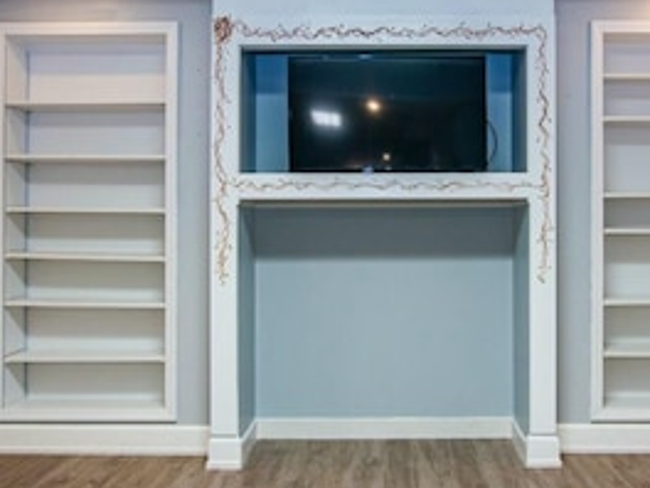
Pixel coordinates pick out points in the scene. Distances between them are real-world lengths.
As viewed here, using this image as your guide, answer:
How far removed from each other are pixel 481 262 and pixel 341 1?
60.3 inches

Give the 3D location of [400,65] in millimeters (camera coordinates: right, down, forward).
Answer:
(375, -871, 3209)

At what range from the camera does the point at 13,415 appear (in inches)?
145

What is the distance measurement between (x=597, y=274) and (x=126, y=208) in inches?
95.9

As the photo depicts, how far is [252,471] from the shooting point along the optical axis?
10.9ft

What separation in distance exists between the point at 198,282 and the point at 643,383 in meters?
2.42

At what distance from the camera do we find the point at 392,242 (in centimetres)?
362

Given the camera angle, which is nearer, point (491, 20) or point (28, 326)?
point (491, 20)

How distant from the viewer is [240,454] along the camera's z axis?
11.2 feet

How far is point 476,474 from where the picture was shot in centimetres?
317

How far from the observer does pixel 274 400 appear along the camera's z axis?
12.2 feet

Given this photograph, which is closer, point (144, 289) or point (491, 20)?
point (491, 20)

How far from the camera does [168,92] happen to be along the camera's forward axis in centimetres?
351

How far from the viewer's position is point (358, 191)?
3.25 m

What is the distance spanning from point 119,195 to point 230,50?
1015 millimetres

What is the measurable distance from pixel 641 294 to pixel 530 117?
1160mm

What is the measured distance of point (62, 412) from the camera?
3.69 m

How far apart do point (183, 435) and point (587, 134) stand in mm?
2568

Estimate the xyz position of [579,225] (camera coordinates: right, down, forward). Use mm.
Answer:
(1320, -100, 3363)

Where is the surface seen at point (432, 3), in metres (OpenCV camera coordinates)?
(0.53, -1.16, 3.16)
